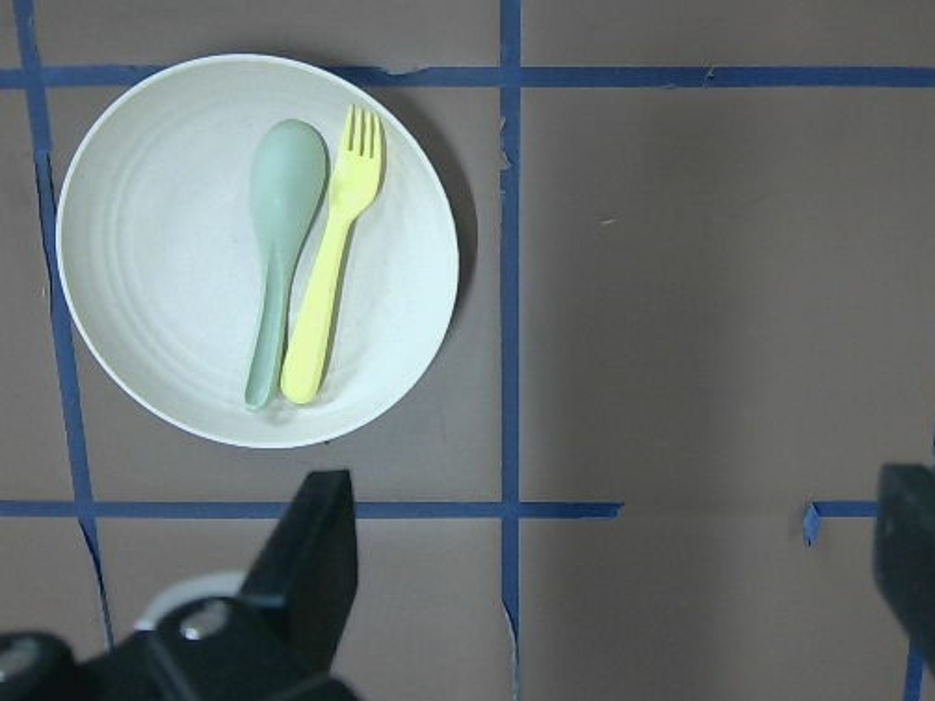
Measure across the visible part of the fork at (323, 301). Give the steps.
Actual size ≈ 15.5 cm
Endpoints: (296, 404), (373, 115)
Size in pixels = √((373 - 296)² + (404 - 115)²) = 299 px
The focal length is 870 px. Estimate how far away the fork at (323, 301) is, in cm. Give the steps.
Depth = focal length · actual size / size in pixels = 870 · 15.5 / 299 = 45.1 cm
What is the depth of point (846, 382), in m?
0.470
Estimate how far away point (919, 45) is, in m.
0.430
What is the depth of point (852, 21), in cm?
42.7
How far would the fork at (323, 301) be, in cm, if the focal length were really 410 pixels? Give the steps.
Depth = focal length · actual size / size in pixels = 410 · 15.5 / 299 = 21.3 cm
